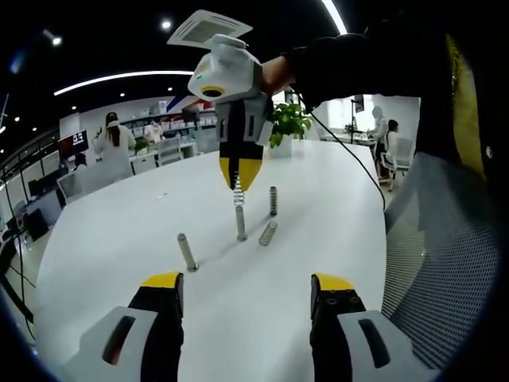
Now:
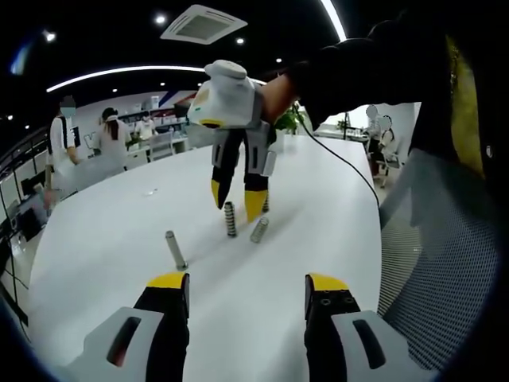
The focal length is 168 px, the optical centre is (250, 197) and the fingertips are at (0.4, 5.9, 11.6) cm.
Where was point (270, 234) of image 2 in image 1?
[279, 237]
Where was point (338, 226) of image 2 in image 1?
[344, 228]
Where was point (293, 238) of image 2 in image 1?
[301, 241]
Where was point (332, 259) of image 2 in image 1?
[338, 261]
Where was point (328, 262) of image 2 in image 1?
[333, 263]
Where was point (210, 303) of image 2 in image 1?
[217, 306]
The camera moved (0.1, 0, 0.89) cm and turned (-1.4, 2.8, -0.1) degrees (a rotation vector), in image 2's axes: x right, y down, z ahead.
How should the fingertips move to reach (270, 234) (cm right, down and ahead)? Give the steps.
In image 1: (279, 237)
Lens distortion: small
With the camera's turn undone = (279, 237) rotated by (1.4, -2.8, 0.1) degrees = (270, 232)
Shift in y = 232 - 234 = -2 px, too small to triangulate
Depth ≈ 26.5 cm
Right of the camera ≈ 3.2 cm
Down from the camera ≈ 6.0 cm
From the fingertips = (right, down, depth) - fingertips = (3.2, 6.0, 26.5) - (0.4, 5.9, 11.6) = (2.8, 0.1, 14.9) cm
Would the fingertips close on that exact spot? no
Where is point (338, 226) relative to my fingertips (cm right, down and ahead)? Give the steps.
In image 1: (344, 228)
Lens distortion: too large to triangulate
Depth ≈ 26.8 cm
Right of the camera ≈ 15.6 cm
Down from the camera ≈ 5.2 cm
From the fingertips = (right, down, depth) - fingertips = (15.6, 5.2, 26.8) - (0.4, 5.9, 11.6) = (15.2, -0.7, 15.2) cm
Would the fingertips close on that exact spot? no
